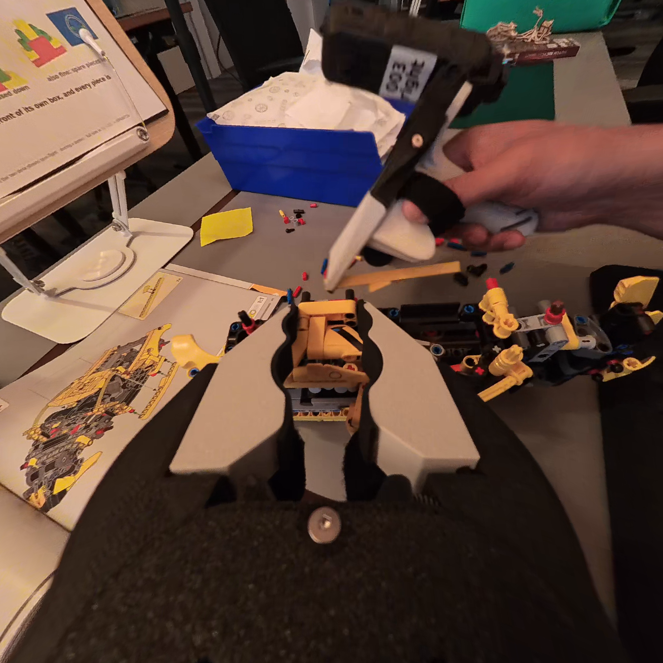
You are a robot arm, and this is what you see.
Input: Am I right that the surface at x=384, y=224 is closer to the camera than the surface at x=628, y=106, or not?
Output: yep
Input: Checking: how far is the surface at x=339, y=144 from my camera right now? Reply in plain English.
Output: 34.1 centimetres or so.
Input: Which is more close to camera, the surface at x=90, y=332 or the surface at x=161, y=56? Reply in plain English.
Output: The surface at x=90, y=332 is the nearer one.
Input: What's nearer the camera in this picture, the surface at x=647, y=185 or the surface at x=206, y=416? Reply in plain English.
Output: The surface at x=206, y=416.
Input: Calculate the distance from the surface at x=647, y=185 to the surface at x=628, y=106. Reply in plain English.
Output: Looks like 68.1 centimetres.
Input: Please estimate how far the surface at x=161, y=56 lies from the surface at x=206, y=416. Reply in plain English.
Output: Around 490.5 centimetres, point to point.
